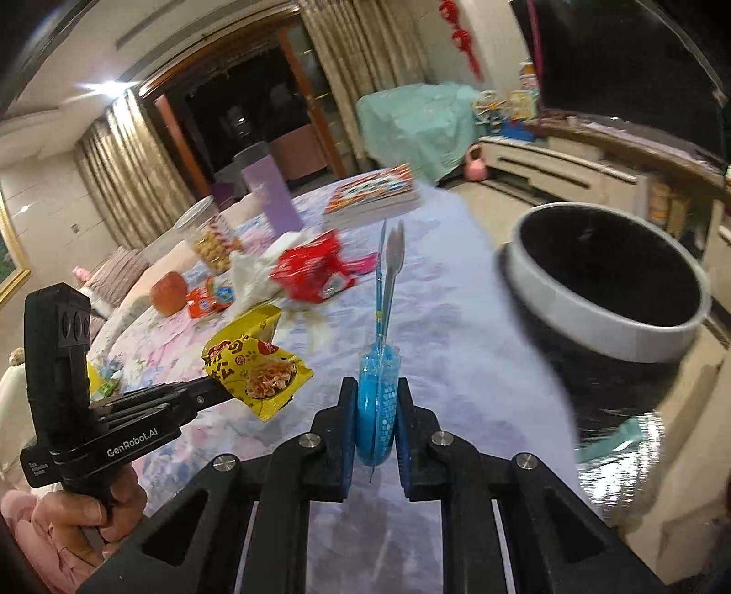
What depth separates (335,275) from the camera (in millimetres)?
288

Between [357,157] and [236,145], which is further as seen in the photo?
[236,145]

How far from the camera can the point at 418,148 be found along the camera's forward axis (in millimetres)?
1555

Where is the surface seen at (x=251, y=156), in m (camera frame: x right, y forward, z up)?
(-0.212, 0.410, 0.279)

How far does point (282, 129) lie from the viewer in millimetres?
2898

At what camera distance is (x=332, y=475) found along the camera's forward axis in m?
0.066

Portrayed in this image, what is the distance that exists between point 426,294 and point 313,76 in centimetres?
292.7

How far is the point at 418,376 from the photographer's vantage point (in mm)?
191

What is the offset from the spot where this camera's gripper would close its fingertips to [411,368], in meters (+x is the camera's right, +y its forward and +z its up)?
(0.028, 0.069, -0.003)

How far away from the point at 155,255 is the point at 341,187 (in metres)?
2.548

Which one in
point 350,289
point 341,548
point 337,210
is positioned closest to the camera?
point 341,548

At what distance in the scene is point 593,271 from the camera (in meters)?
0.249

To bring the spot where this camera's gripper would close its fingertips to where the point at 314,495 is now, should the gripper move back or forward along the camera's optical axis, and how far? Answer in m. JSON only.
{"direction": "back", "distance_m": 0.066}

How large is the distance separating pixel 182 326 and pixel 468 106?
1.979 meters

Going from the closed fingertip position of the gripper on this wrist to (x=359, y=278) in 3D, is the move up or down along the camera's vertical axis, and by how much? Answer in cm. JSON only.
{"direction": "up", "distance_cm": 7.5}

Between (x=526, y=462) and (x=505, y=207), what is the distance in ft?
5.214

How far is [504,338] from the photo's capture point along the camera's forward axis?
0.182 meters

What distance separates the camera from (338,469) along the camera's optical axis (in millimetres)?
68

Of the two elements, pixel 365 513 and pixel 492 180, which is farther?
pixel 492 180

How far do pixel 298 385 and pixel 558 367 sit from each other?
166 mm

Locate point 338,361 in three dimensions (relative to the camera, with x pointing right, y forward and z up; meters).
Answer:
(-0.027, 0.228, -0.039)

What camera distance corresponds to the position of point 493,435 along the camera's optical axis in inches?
5.43

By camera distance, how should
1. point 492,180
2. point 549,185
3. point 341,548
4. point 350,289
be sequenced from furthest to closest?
point 492,180, point 549,185, point 350,289, point 341,548

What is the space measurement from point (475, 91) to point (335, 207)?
1857 millimetres

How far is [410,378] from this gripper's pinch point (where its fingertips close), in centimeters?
6.9

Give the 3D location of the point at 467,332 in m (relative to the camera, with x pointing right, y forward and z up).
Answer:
(0.071, 0.199, -0.014)

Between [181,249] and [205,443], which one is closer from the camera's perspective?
[205,443]
